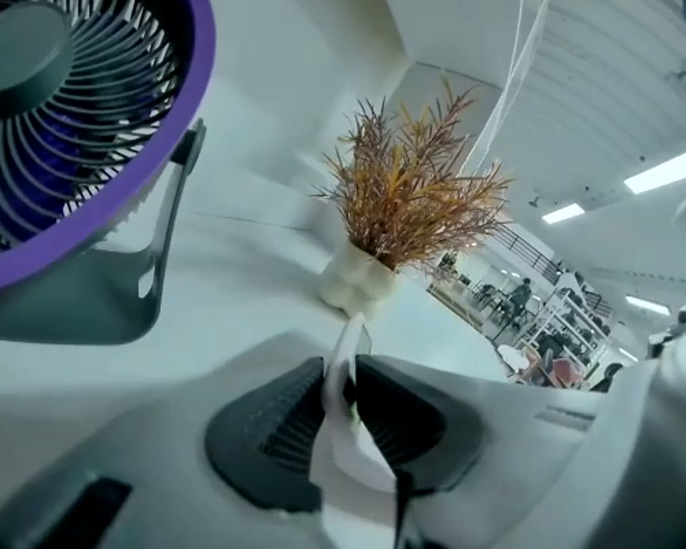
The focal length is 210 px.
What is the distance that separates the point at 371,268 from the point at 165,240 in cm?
19.2

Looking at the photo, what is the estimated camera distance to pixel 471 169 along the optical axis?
0.545m

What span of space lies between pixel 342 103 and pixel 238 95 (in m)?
0.281

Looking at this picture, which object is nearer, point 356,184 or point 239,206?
point 356,184

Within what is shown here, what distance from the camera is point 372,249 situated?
9.03 inches

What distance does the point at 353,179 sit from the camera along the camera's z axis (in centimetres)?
21.0

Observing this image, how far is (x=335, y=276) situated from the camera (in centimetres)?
24.4

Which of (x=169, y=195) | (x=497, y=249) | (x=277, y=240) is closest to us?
(x=169, y=195)

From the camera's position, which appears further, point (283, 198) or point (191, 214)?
point (283, 198)

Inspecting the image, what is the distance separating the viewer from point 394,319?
340 millimetres

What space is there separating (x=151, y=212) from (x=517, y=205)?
5.285m

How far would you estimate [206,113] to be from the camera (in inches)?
8.44

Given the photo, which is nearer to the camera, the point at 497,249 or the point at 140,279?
the point at 140,279

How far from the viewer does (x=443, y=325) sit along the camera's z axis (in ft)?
1.528

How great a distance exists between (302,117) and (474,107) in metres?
0.360

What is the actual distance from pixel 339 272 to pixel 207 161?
27.3 centimetres

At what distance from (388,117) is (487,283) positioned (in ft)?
21.896

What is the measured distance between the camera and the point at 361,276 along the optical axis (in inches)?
9.25

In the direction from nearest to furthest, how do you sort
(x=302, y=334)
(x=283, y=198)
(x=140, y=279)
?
(x=140, y=279) < (x=302, y=334) < (x=283, y=198)

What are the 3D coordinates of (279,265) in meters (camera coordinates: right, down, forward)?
(-0.086, -0.012, 0.271)

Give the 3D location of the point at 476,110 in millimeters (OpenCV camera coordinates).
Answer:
(280, -328, 310)

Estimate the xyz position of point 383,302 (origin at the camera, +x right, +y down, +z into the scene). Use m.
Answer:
(0.051, 0.036, 0.259)

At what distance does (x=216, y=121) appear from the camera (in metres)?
0.234
